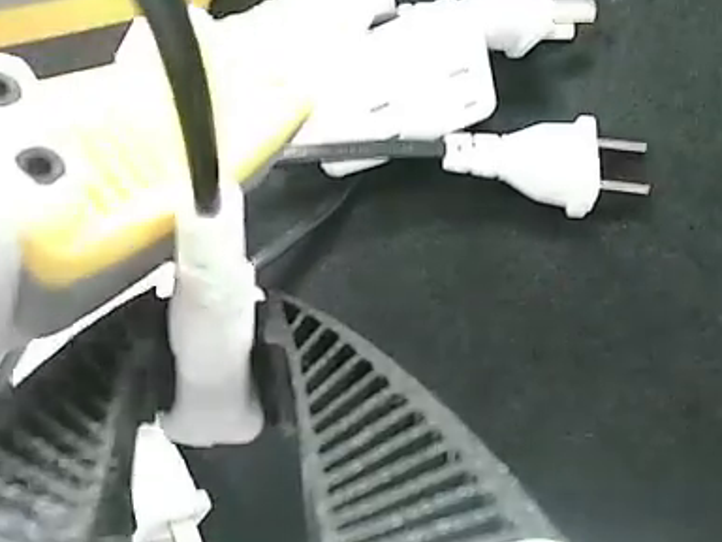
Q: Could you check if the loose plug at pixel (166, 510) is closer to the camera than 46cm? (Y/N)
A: Y
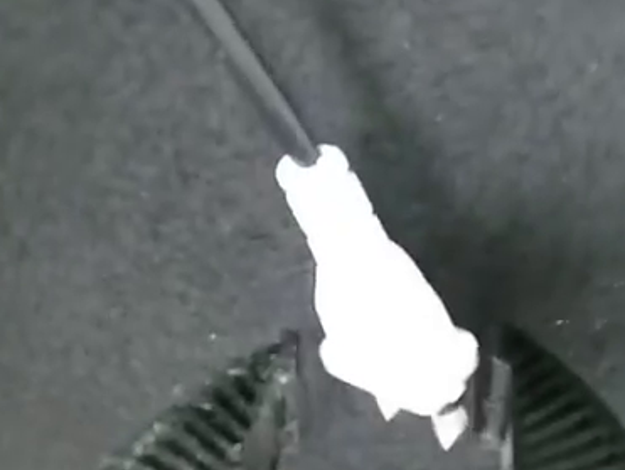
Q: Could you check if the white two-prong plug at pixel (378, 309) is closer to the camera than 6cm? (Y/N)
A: N
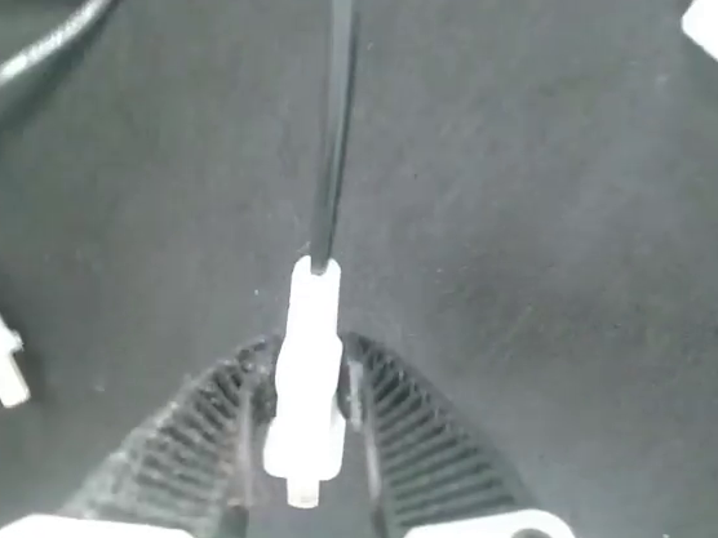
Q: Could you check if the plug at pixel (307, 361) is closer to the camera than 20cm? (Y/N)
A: Y
